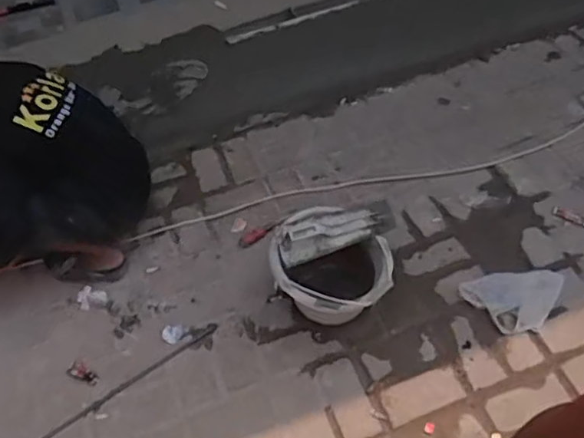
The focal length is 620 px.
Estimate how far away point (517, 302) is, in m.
1.524
